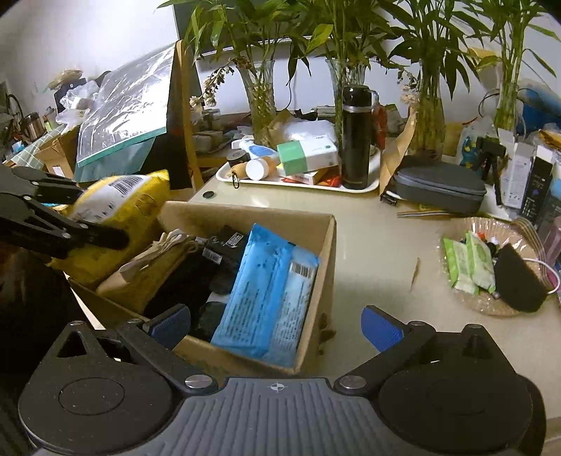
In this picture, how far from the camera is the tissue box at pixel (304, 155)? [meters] 0.574 meters
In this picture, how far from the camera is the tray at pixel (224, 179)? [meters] 0.675 meters
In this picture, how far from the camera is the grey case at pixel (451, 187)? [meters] 0.433 meters
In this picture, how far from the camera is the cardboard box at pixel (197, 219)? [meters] 0.324 meters
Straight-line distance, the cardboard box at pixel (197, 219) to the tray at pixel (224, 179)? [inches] 14.9 inches
